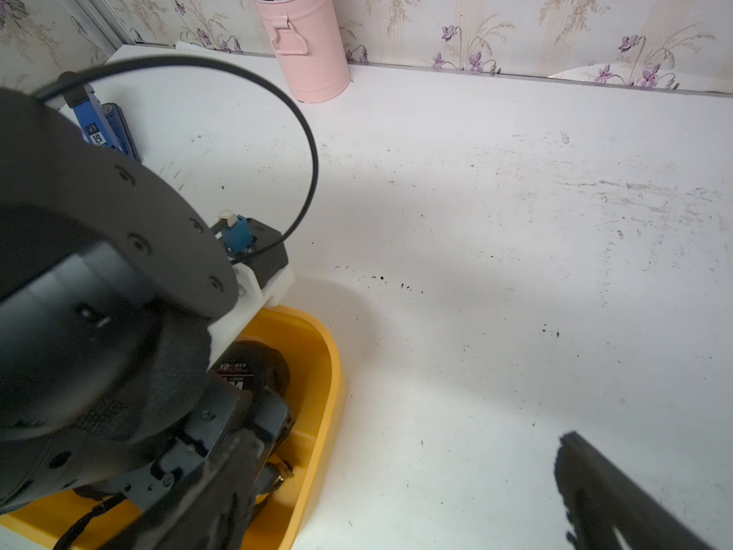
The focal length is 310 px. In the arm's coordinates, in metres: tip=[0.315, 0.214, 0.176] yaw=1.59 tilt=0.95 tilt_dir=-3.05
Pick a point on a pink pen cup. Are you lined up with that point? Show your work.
Pink pen cup: pixel (301, 24)
Spot straight below the gripper: (421, 447)
Offset right in the image ≈ -0.128 m
Offset up in the image ≈ 0.408 m
Image right, in the arm's axes = (cos(yaw), sin(yaw)) = (cos(1.59), sin(1.59)) = (-0.019, 1.000)
Image up, in the arm's axes = (-sin(yaw), cos(yaw)) = (-1.000, -0.019)
Move = offset right · image right + offset up · image up = -0.128 · (-0.019, 1.000) + 0.408 · (-1.000, -0.019) = (-0.406, -0.136) m
Goal = tip + move = (0.315, 0.214) + (-0.406, -0.136) = (-0.091, 0.078) m
Length of the move = √((-0.406)² + (-0.136)²) = 0.428 m
Lined up (within 0.02 m)? 0.428 ≥ 0.02, so no
